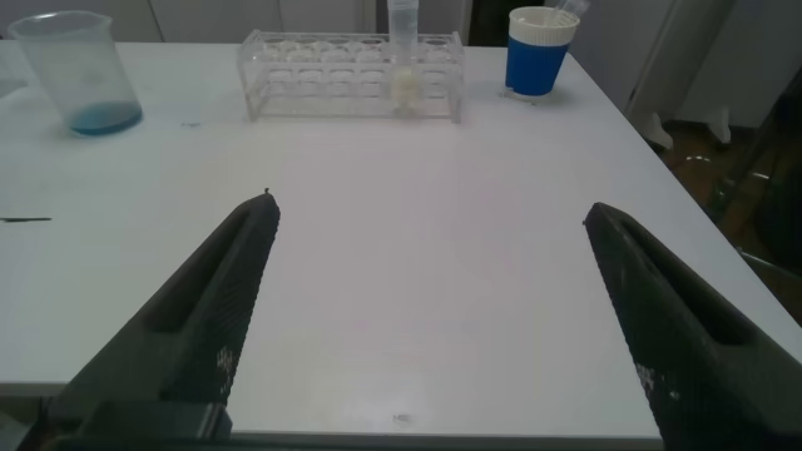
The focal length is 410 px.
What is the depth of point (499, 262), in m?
0.301
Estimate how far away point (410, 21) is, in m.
0.412
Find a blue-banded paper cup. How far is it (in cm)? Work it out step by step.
Pixel: (541, 36)
Edges: (508, 51), (564, 56)
Size in the image = sqrt((564 - 508)^2 + (56 - 51)^2) = 56 px
Real size: about 6.3 cm
Depth = focal length * real size / size in the image = 410 * 6.3 / 56 = 46.1 cm
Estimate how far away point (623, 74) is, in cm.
147.6
